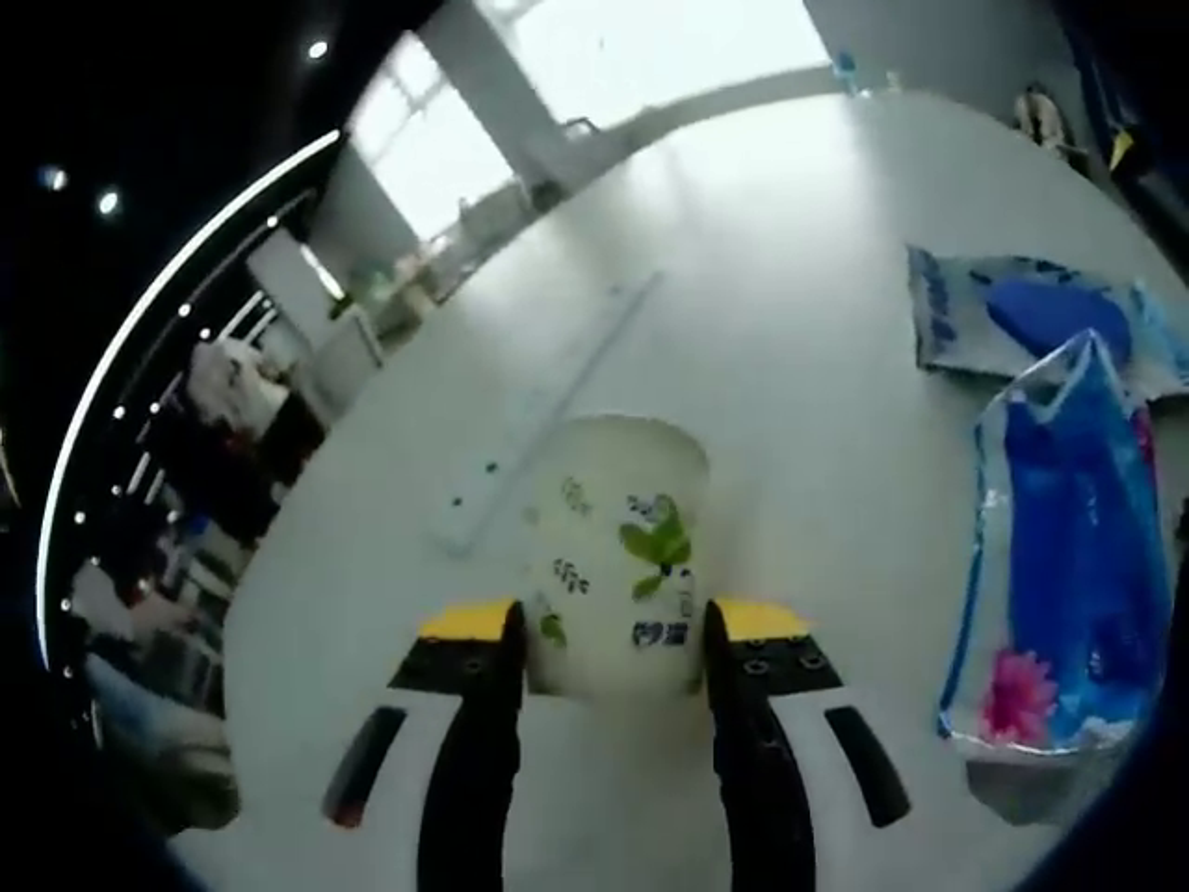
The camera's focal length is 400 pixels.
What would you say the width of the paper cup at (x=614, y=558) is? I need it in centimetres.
Best guess: 4.8 cm.
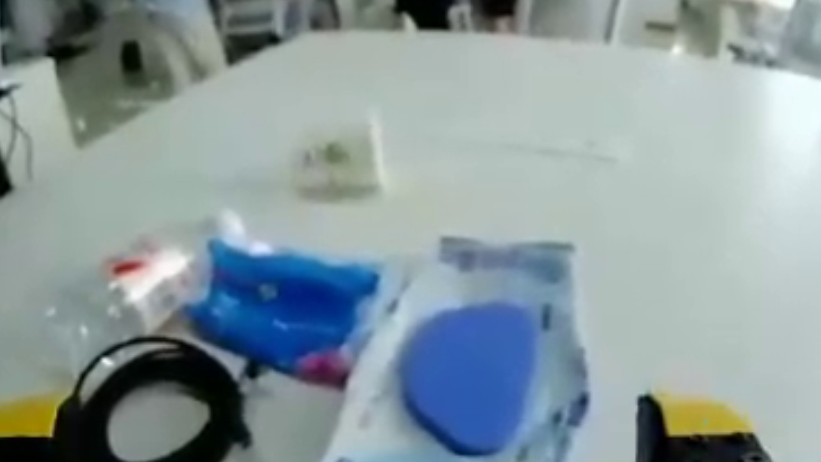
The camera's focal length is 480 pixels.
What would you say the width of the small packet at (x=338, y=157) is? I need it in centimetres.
Best guess: 8.2 cm.
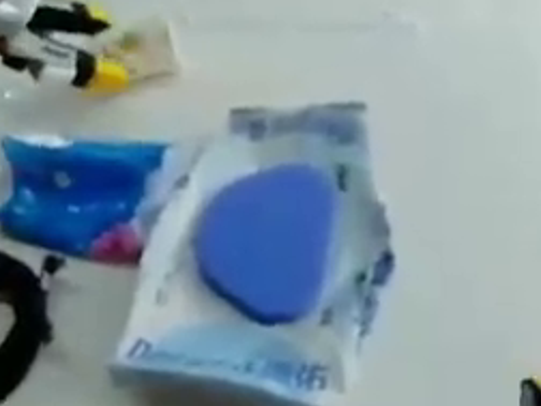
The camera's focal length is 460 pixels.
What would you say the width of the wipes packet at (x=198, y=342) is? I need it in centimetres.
Best guess: 12.8 cm.
